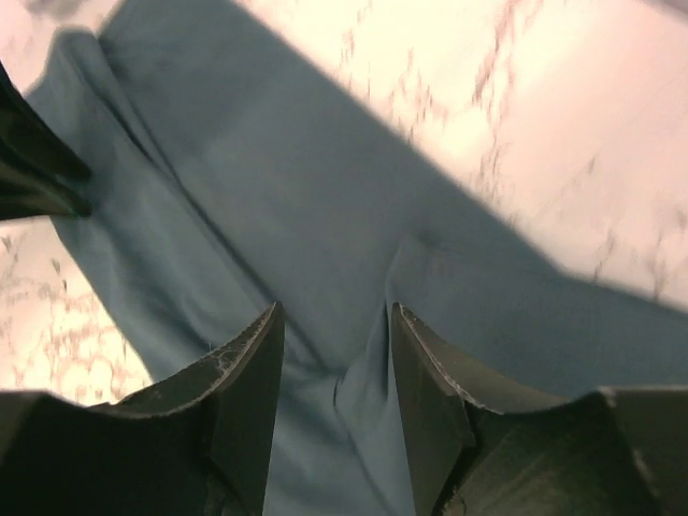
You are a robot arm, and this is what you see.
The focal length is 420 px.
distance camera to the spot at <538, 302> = 22cm
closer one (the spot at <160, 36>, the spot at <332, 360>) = the spot at <332, 360>
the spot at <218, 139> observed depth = 30cm
